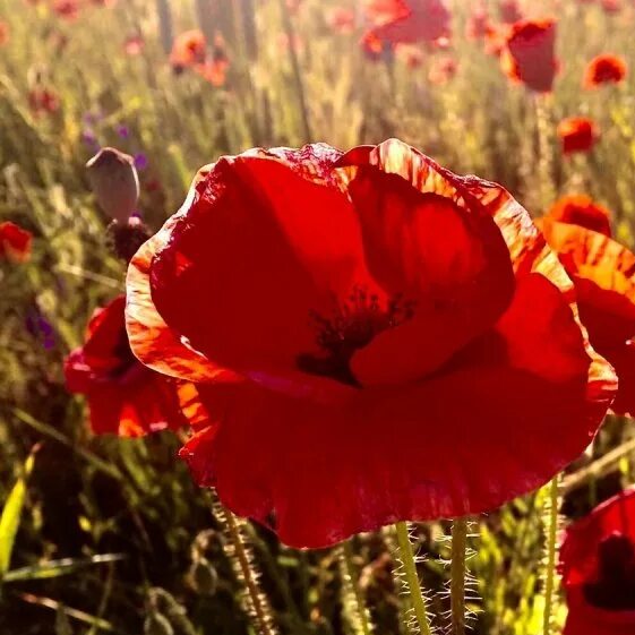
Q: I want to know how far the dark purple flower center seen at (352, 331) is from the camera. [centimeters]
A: Measured from the camera, the dark purple flower center seen at (352, 331) is 25.5 cm away.
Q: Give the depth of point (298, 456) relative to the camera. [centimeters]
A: Point (298, 456) appears at a camera distance of 22.5 cm.
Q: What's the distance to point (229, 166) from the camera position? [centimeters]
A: From where the picture was taken, point (229, 166) is about 23.8 cm away.
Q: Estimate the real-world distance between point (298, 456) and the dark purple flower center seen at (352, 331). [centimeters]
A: The Euclidean distance from point (298, 456) to the dark purple flower center seen at (352, 331) measures 3.7 cm.
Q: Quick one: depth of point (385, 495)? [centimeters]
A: Point (385, 495) sits 21.9 cm from the camera.
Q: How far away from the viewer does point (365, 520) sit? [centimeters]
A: Point (365, 520) has a depth from the camera of 21.8 cm.
